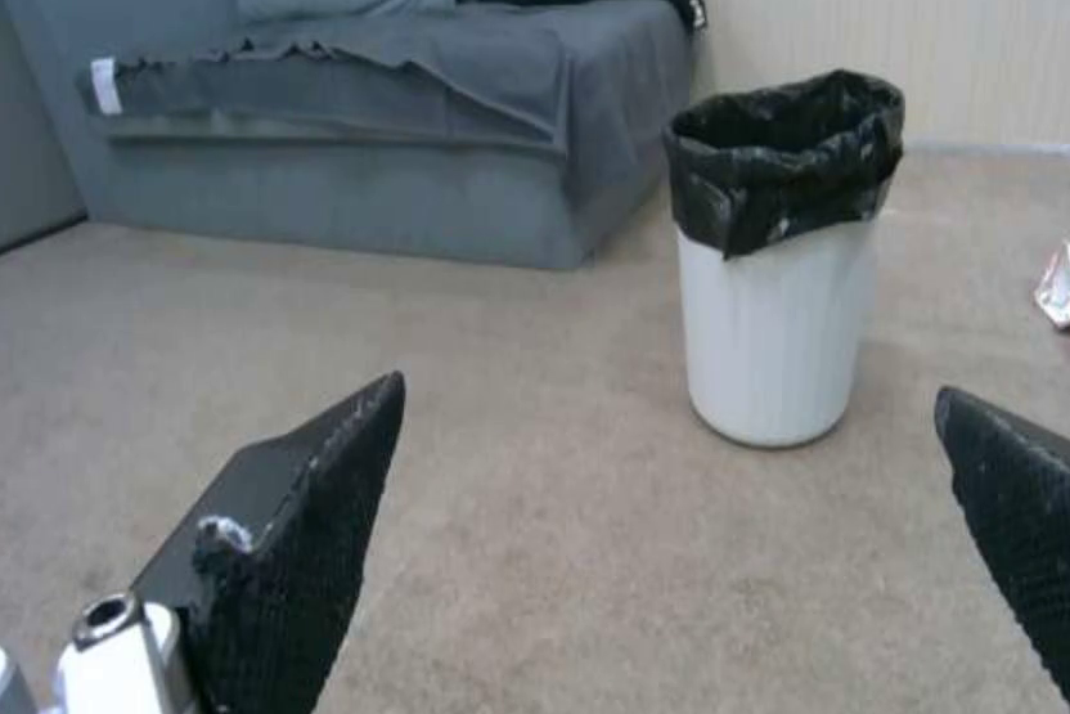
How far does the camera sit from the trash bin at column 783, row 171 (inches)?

22.4

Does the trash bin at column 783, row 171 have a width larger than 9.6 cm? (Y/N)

Y

